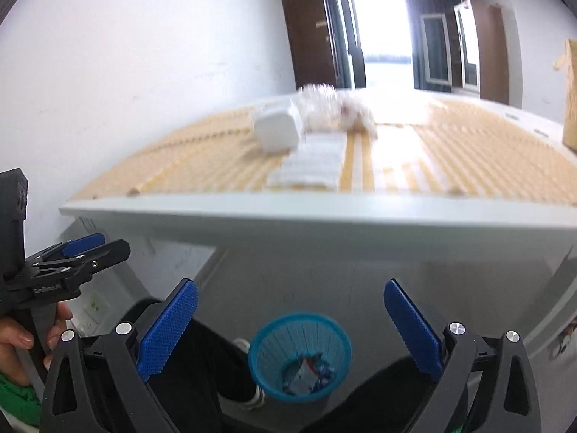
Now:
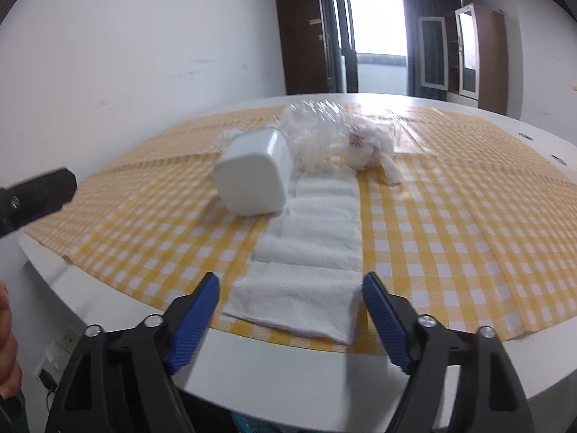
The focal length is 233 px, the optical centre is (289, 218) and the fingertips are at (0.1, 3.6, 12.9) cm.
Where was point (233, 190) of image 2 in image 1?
[267, 135]
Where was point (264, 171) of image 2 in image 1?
[287, 123]
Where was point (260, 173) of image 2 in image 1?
[284, 124]
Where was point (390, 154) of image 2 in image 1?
[369, 118]
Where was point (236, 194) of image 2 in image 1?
[269, 137]
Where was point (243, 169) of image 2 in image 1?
[273, 122]
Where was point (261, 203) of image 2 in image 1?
[284, 142]
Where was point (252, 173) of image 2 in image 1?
[279, 125]
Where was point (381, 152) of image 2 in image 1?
[362, 117]
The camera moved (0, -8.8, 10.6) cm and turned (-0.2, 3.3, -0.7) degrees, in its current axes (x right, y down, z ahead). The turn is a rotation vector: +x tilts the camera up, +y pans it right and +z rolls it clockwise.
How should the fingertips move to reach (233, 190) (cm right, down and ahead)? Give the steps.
Same point in image 1: (267, 135)
Lens distortion: too large to triangulate
Depth by eye: about 18.5 cm
Right of the camera: about -4.6 cm
Down from the camera: about -2.3 cm
Offset = (right, down, depth) - fingertips = (-4.6, -2.3, 18.5) - (0.1, 3.6, 12.9) = (-4.7, -5.9, 5.6) cm
Between the fingers? no
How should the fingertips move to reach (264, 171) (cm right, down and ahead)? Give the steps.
Same point in image 1: (287, 123)
Lens distortion: too large to triangulate
Depth by eye: about 17.3 cm
Right of the camera = (x - centre x) * depth / focal length = (264 - 289) * 17.3 / 233 = -1.9 cm
Down from the camera = (y - centre y) * depth / focal length = (171 - 218) * 17.3 / 233 = -3.5 cm
Offset = (right, down, depth) - fingertips = (-1.9, -3.5, 17.3) - (0.1, 3.6, 12.9) = (-2.0, -7.1, 4.4) cm
Between the fingers? no
